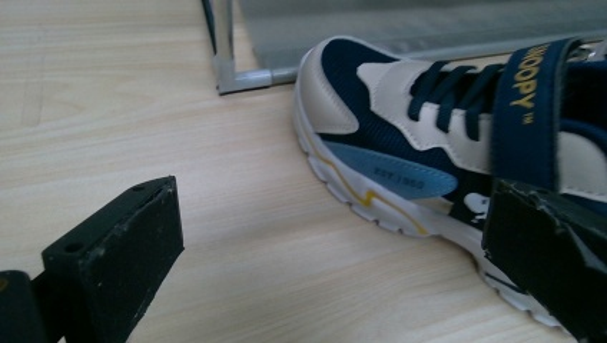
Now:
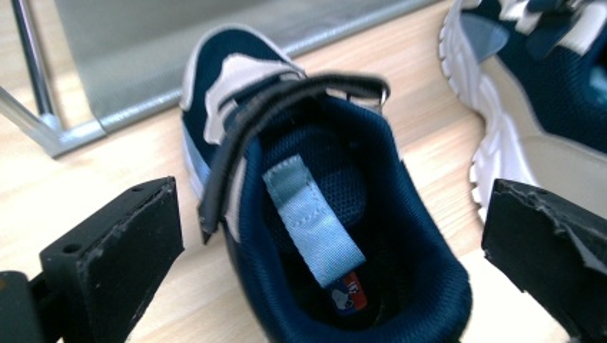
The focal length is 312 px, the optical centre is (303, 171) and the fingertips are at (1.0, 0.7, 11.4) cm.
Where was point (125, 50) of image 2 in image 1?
[290, 18]
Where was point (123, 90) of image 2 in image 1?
[290, 51]
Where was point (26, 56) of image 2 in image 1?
[205, 1]
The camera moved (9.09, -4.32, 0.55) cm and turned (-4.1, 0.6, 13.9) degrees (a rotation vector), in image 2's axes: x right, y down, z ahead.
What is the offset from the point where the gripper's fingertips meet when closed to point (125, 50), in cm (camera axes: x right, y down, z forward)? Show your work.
Match in image 1: (290, 18)
Lens distortion: small
With the camera's turn undone = (290, 18) rotated by (4.1, -0.6, -13.9) degrees = (246, -2)
Disparity in x = 246 - 125 = 121 px
Pixels from centre = 246 - 303 = -57 px
Depth = (focal length × move right - pixels from centre × move ahead) / disparity = (312 × 9.09 - (-57) × 0.55) / 121 = (2836.08 - (-31.35)) / 121 = 2867.43 / 121 = 23.7 cm
Right of the camera ≈ -13.7 cm
Down from the camera ≈ -9.3 cm
From the fingertips = (right, down, depth) - fingertips = (-13.7, -9.3, 23.7) - (1.0, 0.7, 11.4) = (-14.7, -10.0, 12.3) cm
Would the fingertips close on that exact spot? no
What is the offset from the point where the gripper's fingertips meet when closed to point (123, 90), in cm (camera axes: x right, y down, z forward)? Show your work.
Match in image 1: (290, 51)
Lens distortion: small
With the camera's turn undone = (290, 51) rotated by (4.1, -0.6, -13.9) degrees = (254, 32)
Disparity in x = 254 - 123 = 131 px
Pixels from centre = 254 - 303 = -49 px
Depth = (focal length × move right - pixels from centre × move ahead) / disparity = (312 × 9.09 - (-49) × 0.55) / 131 = (2836.08 - (-26.95)) / 131 = 2863.03 / 131 = 21.9 cm
Right of the camera ≈ -12.8 cm
Down from the camera ≈ -5.8 cm
From the fingertips = (right, down, depth) - fingertips = (-12.8, -5.8, 21.9) - (1.0, 0.7, 11.4) = (-13.8, -6.5, 10.5) cm
Would the fingertips close on that exact spot? no
